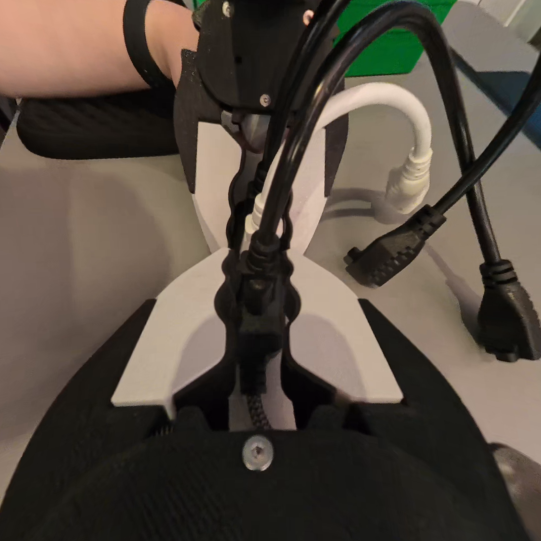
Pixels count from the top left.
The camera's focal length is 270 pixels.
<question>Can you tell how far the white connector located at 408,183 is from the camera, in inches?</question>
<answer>7.1 inches.</answer>
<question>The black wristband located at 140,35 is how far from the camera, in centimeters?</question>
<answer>20.2 centimeters.</answer>
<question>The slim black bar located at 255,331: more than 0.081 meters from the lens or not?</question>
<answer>Yes.</answer>
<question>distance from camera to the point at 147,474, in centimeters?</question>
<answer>4.7 centimeters.</answer>
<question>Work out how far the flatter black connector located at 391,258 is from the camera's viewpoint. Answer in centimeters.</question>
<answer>18.8 centimeters.</answer>
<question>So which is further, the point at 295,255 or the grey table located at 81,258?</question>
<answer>The grey table located at 81,258.</answer>
